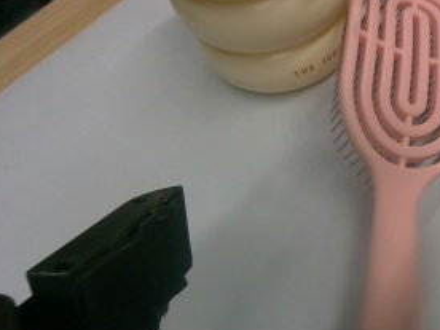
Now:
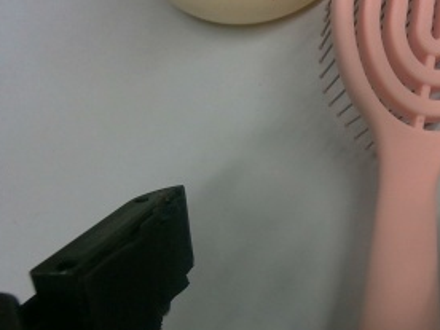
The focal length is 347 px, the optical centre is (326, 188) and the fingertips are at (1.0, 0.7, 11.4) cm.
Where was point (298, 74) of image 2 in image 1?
[314, 129]
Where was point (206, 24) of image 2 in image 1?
[245, 92]
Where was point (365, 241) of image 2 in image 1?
[366, 255]
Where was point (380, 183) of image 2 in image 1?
[374, 206]
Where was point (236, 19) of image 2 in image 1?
[268, 89]
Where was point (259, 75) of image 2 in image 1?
[284, 130]
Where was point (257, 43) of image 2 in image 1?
[283, 106]
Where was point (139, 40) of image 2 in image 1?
[194, 104]
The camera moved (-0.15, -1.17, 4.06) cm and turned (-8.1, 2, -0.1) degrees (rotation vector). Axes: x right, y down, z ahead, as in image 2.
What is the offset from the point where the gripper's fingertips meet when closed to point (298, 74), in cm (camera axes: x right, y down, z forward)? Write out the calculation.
In image 1: (314, 129)
Lens distortion: small
Without the rotation = (314, 129) rotated by (8.1, -2, 0.1) degrees = (301, 77)
Shift in x = 301 - 298 = 3 px, too small to triangulate
Depth ~ 15.1 cm
Right of the camera = (x - centre x) * depth / focal length = (298 - 326) * 15.1 / 347 = -1.2 cm
Down from the camera = (y - centre y) * depth / focal length = (74 - 188) * 15.1 / 347 = -5.0 cm
Offset = (right, down, depth) - fingertips = (-1.2, -5.0, 15.1) - (1.0, 0.7, 11.4) = (-2.2, -5.7, 3.7) cm
Would closing now pinch that exact spot? no
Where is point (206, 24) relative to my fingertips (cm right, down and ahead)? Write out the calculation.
In image 1: (245, 92)
Lens distortion: small
Without the rotation = (245, 92) rotated by (8.1, -2, 0.1) degrees = (228, 35)
Shift in x = 228 - 206 = 22 px
Pixels from centre = 228 - 326 = -98 px
Depth = (focal length * move right - pixels from centre * move ahead) / shift = (347 * (-0.15) - (-98) * 4.06) / 22 = (-52.05 - (-397.88)) / 22 = 345.83 / 22 = 15.7 cm
Right of the camera = (x - centre x) * depth / focal length = (206 - 326) * 15.7 / 347 = -5.4 cm
Down from the camera = (y - centre y) * depth / focal length = (24 - 188) * 15.7 / 347 = -7.4 cm
Offset = (right, down, depth) - fingertips = (-5.4, -7.4, 15.7) - (1.0, 0.7, 11.4) = (-6.4, -8.1, 4.3) cm
Would closing now pinch that exact spot? no
